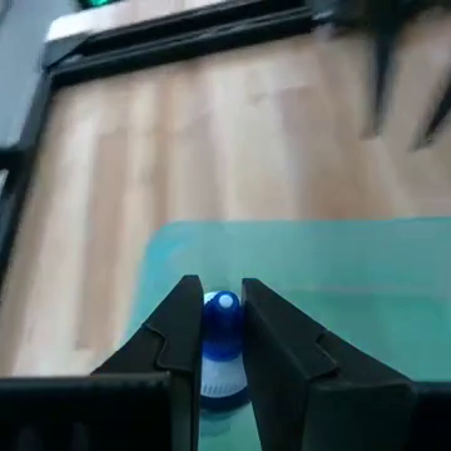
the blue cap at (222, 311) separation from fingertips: 13 mm
